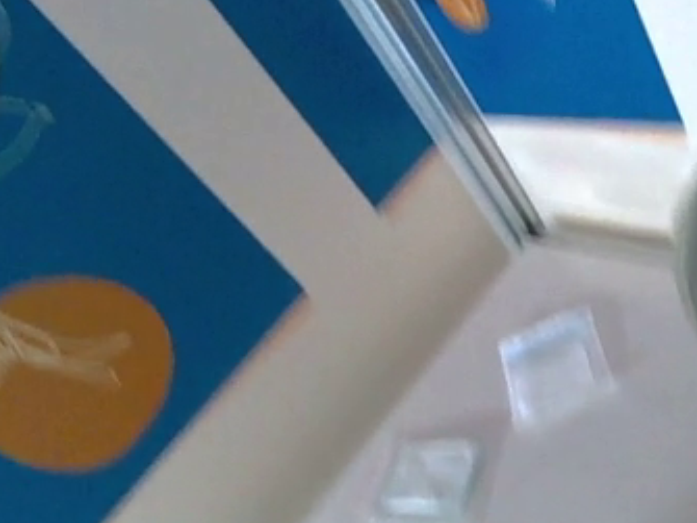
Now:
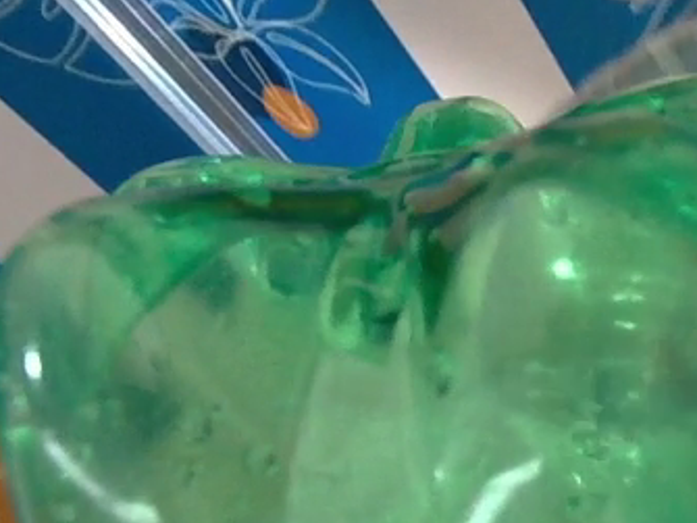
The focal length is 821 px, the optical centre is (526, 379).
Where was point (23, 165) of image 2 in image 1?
[180, 19]
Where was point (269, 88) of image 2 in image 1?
out of view
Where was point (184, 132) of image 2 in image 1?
[340, 3]
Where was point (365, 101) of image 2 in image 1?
out of view
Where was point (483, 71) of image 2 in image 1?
out of view
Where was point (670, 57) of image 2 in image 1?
out of view
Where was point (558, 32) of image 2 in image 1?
out of view
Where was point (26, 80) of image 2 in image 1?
out of view
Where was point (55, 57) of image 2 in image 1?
out of view
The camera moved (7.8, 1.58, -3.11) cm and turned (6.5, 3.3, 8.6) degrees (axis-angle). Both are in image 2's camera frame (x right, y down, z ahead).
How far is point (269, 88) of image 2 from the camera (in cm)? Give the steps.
Same point in image 1: out of view, so can't triangulate
Depth ≈ 74.4 cm
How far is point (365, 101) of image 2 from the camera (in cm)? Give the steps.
Same point in image 1: out of view, so can't triangulate
Depth ≈ 69.9 cm
